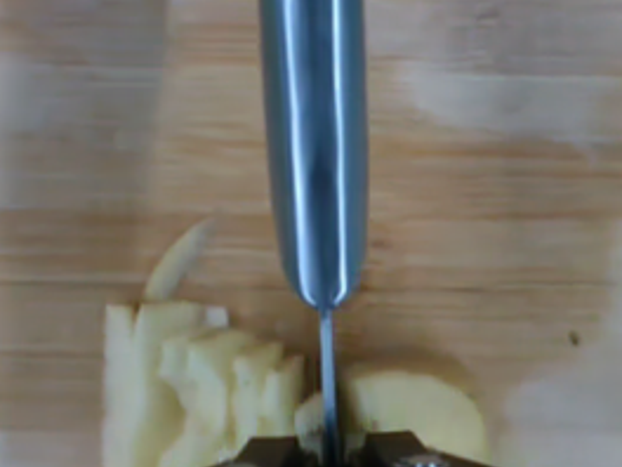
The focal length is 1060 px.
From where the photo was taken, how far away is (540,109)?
29.4cm

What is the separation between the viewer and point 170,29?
0.288 metres

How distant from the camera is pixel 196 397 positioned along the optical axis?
28.3 cm

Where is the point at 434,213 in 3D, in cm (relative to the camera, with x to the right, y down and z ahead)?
(3.5, -0.6, 29.6)

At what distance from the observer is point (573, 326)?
11.82 inches

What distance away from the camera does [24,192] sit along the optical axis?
0.953 feet

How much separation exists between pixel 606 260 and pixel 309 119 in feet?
0.529

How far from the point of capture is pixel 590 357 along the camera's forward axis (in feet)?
0.988

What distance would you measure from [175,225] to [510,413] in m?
0.108

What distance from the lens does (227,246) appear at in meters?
0.293

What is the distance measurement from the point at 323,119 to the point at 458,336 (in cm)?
14.9

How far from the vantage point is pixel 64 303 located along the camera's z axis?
0.962 ft

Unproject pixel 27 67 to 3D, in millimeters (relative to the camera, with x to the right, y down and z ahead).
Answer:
(-77, -45, 288)

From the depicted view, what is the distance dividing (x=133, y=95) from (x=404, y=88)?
0.074m

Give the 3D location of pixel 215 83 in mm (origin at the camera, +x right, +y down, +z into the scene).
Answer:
(-26, -41, 290)

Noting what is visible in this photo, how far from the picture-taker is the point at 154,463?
11.28 inches

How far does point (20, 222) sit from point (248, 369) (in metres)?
0.074

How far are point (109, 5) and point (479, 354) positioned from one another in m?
0.141
